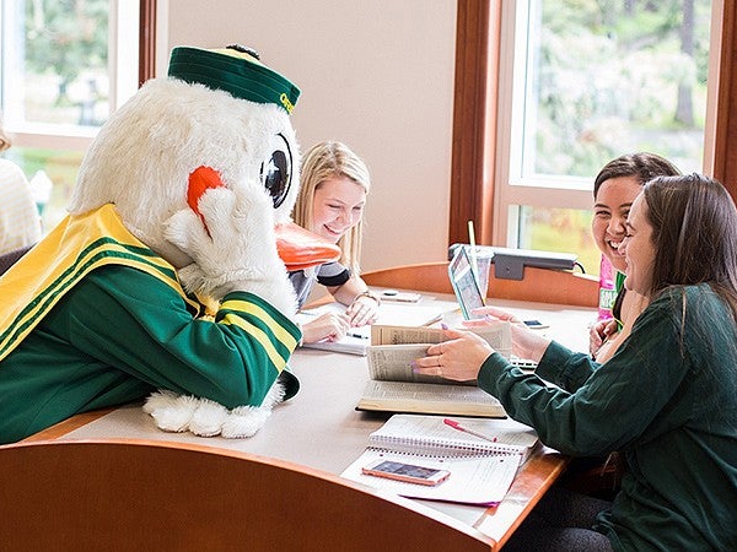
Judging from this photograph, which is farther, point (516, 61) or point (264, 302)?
point (516, 61)

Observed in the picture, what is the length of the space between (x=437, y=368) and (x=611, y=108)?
197 centimetres

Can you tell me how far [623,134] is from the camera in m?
3.79

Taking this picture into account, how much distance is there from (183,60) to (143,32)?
2.28 metres

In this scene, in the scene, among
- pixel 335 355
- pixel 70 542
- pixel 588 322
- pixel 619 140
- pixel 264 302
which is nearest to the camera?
pixel 70 542

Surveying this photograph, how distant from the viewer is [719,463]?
5.84 ft

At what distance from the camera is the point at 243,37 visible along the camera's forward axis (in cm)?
410

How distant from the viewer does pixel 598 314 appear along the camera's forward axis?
2961 mm

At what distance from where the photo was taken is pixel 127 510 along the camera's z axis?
1658 mm

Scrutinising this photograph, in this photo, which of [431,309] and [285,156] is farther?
[431,309]

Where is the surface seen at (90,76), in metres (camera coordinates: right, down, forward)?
(-1.08, -0.77, 4.60)

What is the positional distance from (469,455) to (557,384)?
339mm

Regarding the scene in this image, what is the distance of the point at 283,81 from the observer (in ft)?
7.00

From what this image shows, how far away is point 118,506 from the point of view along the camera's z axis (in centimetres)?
166

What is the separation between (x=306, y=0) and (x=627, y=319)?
198 centimetres

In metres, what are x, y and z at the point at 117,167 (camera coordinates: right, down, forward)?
(-0.42, -0.18, 1.99)

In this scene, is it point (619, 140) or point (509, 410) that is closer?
point (509, 410)

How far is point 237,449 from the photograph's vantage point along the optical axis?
5.91ft

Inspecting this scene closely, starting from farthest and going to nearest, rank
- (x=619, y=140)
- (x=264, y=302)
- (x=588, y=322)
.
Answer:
(x=619, y=140), (x=588, y=322), (x=264, y=302)

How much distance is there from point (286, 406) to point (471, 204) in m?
1.90

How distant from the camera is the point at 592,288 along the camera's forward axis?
10.3 feet

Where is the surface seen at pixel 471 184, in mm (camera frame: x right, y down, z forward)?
(328, -293, 3835)

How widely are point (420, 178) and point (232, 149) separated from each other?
193cm
